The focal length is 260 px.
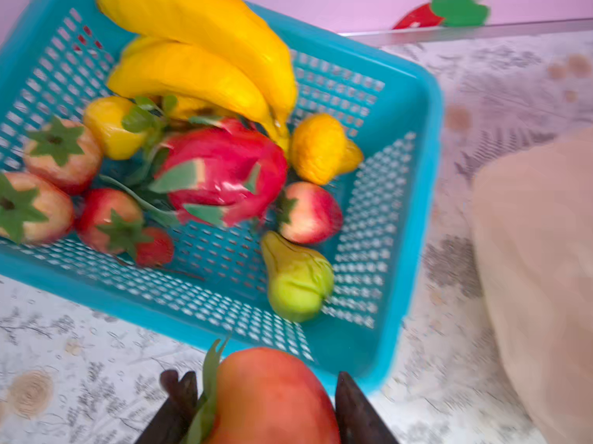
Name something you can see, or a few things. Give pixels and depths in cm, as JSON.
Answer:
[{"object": "red strawberry", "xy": [268, 411], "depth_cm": 6.8}]

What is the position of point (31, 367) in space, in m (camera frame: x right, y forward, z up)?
(-0.264, 0.224, -0.136)

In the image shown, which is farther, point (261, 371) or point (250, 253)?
point (250, 253)

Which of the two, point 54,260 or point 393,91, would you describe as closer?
point 54,260

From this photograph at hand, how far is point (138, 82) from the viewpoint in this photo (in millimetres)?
224

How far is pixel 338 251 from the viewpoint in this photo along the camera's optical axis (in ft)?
0.949

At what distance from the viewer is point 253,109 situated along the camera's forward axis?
0.233 metres

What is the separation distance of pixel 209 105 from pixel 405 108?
18.2cm

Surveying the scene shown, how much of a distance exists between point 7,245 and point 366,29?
1.585 ft

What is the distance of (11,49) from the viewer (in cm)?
19.0

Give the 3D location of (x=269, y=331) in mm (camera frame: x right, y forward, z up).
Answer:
(-24, 210, -85)

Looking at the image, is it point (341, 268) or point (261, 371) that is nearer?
point (261, 371)

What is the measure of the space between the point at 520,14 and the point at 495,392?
0.504 meters

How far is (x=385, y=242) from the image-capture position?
227 millimetres

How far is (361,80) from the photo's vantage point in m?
0.261

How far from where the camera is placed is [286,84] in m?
0.224

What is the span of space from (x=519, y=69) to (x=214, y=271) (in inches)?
19.39

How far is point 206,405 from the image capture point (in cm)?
7.1
